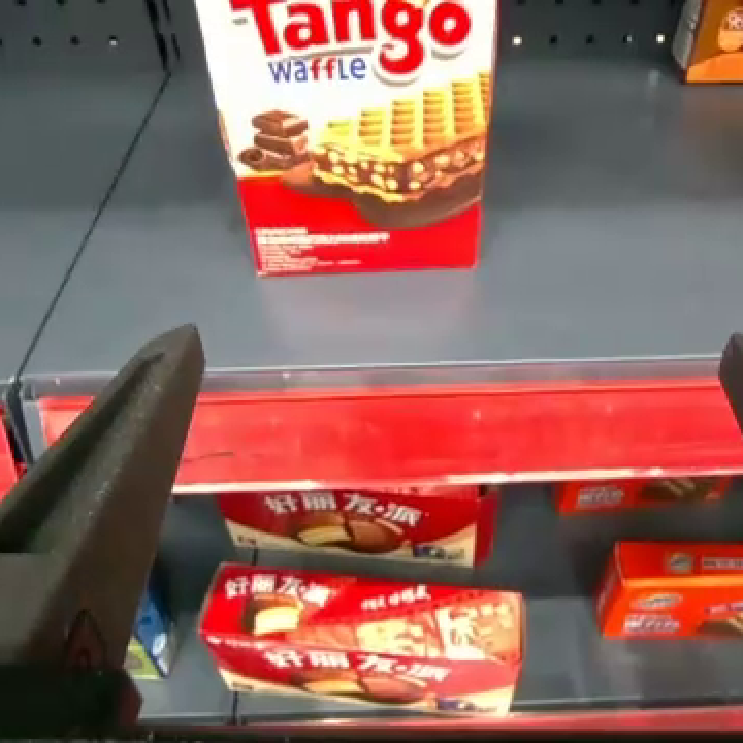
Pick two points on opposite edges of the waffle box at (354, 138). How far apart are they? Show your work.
True size: about 9.2 cm
Edge pixels: (223, 138), (488, 138)
Apparent size = 488 - 223 = 265 px
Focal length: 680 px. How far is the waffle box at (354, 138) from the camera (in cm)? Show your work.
Distance from the camera = focal length * true size / apparent size = 680 * 9.2 / 265 = 23.6 cm
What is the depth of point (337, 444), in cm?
24.4
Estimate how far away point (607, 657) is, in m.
0.56
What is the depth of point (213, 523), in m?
0.62
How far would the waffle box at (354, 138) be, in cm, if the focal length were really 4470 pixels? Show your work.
Distance from the camera = focal length * true size / apparent size = 4470 * 9.2 / 265 = 155.2 cm
